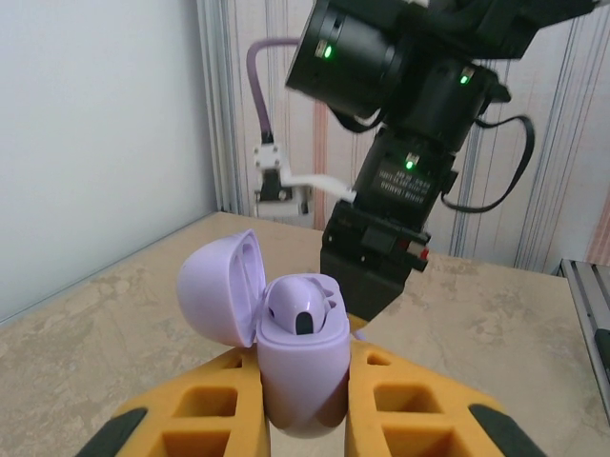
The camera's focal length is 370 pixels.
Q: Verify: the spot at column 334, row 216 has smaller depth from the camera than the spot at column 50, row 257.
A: Yes
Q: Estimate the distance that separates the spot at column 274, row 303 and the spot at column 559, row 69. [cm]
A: 68.6
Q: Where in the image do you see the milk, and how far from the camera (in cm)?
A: Not in frame
